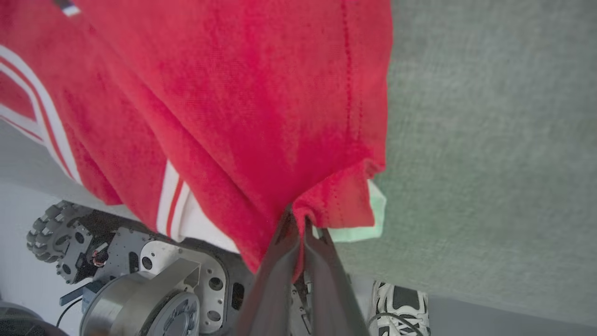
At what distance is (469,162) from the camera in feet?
0.318

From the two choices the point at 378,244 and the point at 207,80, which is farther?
the point at 378,244

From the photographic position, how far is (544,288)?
0.110m

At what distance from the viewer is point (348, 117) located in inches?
3.72

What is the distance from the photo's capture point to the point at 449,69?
88 mm

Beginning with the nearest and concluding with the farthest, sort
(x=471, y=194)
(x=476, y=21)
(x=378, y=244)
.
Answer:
(x=476, y=21) → (x=471, y=194) → (x=378, y=244)

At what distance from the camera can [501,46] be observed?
8.2 centimetres

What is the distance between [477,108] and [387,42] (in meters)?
0.045

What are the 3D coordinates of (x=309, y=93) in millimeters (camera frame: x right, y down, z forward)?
(5, -30, 94)

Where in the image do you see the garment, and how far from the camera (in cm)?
(261,102), 9.7 cm

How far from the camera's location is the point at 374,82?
3.51 inches

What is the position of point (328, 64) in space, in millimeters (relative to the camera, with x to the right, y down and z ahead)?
(12, -40, 89)

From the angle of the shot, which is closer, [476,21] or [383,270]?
[476,21]

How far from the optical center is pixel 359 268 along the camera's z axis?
129 mm

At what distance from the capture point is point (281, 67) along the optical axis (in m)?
0.092

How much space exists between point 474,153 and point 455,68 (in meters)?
0.036

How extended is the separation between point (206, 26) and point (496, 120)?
12.0 cm

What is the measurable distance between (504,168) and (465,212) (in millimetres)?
25
